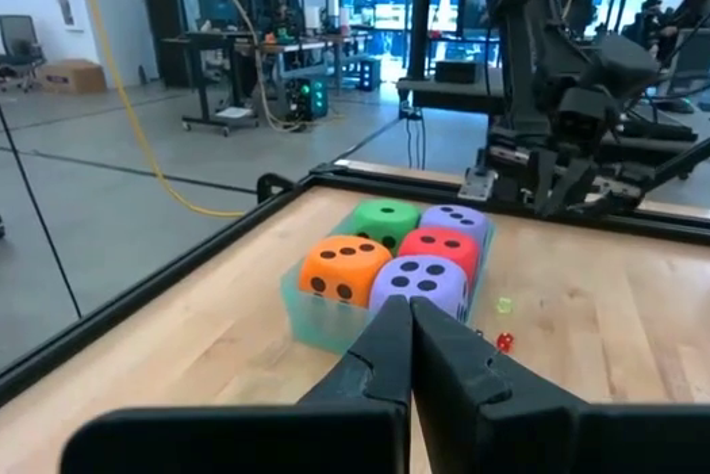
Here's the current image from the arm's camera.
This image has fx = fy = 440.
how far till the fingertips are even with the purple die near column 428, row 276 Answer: 26.6 centimetres or so.
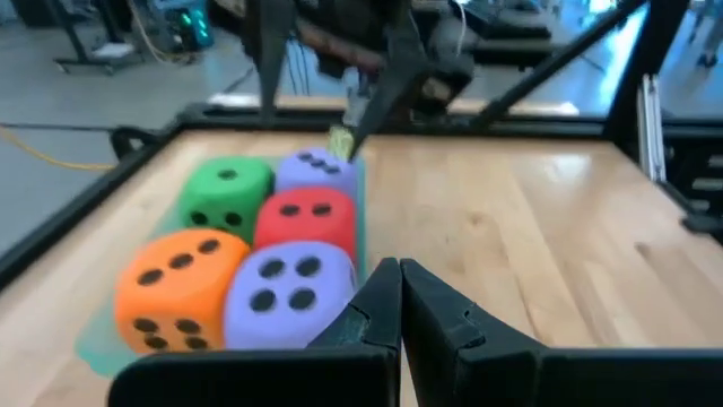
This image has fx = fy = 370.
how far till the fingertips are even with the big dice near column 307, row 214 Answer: 18.7 centimetres or so.
